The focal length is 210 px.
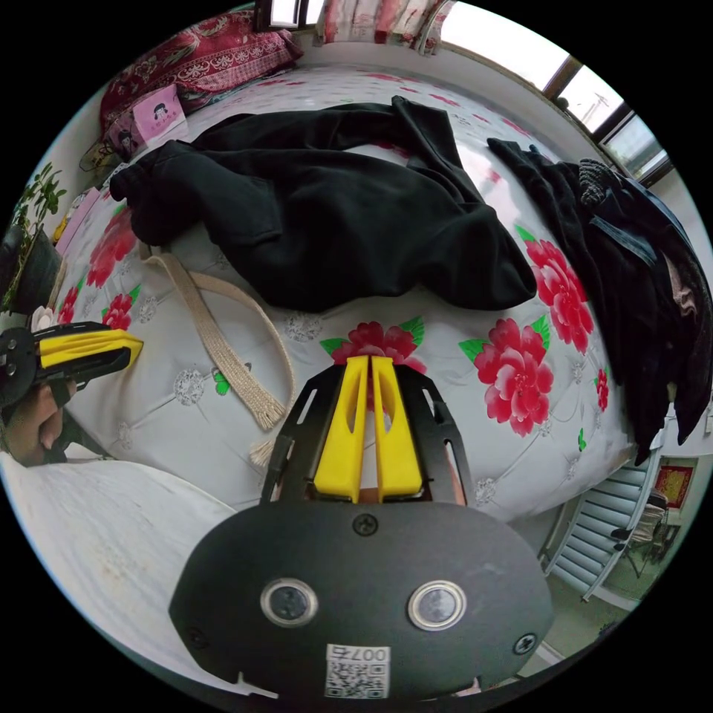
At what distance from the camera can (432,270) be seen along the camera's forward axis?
6.49 inches

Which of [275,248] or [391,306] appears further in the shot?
[391,306]

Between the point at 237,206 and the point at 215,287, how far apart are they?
85 millimetres

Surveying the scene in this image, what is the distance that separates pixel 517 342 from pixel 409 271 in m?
0.174

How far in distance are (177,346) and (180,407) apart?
0.064 meters

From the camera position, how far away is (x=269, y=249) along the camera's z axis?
0.158 meters

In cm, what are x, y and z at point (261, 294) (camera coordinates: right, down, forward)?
(-8.9, -6.8, 17.8)

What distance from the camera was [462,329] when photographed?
207mm

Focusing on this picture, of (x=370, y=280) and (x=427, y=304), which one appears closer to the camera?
(x=370, y=280)

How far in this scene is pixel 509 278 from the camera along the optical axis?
17.7 cm

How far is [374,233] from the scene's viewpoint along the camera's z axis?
151 mm

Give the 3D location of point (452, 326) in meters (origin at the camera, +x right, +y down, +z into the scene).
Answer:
(0.104, -0.043, 0.207)

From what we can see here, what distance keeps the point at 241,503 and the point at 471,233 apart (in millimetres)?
340

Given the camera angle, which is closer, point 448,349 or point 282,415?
point 282,415

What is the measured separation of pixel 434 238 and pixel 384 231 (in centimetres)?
4.6

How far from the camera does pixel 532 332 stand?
21.8 centimetres

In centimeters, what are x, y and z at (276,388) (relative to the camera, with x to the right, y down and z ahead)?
(-7.0, 1.9, 17.5)

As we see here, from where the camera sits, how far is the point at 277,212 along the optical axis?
0.173 m

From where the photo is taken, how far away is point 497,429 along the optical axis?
0.192 meters

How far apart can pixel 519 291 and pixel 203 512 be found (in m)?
0.406

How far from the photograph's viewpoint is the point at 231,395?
17.0 cm
